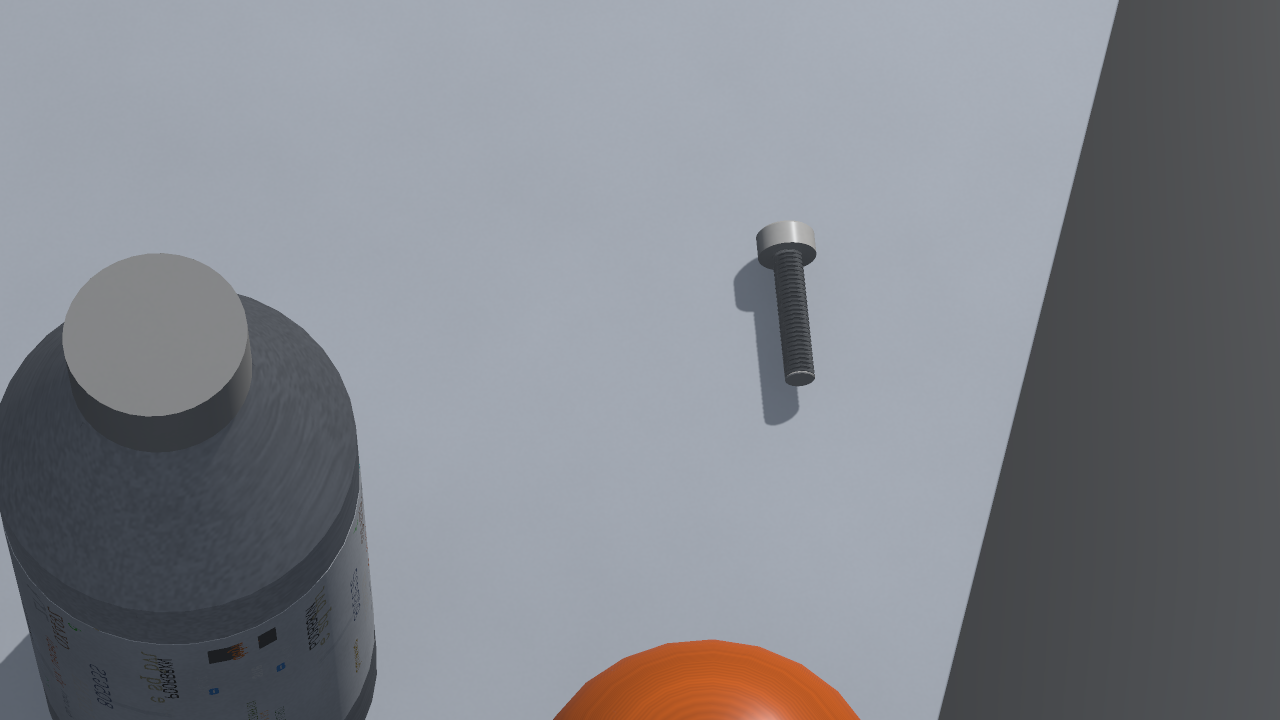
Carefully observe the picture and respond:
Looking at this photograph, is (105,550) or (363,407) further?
(363,407)

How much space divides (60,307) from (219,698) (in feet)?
0.41

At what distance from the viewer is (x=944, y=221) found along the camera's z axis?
94.0cm

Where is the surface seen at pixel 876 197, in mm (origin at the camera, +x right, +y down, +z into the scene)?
(47, -32, 943)

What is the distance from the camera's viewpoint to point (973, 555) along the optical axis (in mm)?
907

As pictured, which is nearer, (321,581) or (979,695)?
(321,581)

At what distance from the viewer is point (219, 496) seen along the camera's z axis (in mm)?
790

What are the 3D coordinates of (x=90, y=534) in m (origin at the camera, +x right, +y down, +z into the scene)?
(-0.091, 0.029, 0.794)

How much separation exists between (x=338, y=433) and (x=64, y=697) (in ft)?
0.28

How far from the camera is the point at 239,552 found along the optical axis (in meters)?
0.80

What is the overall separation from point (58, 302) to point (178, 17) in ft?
0.22

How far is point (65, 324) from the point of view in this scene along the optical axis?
778 mm

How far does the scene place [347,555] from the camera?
82.5 centimetres

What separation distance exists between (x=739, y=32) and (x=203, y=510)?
8.39 inches

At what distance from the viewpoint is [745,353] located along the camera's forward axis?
92.6 cm

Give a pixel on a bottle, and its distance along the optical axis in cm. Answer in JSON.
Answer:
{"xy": [187, 507], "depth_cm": 79.0}

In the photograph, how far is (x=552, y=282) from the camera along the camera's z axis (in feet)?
3.06

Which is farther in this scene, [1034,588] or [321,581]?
[1034,588]
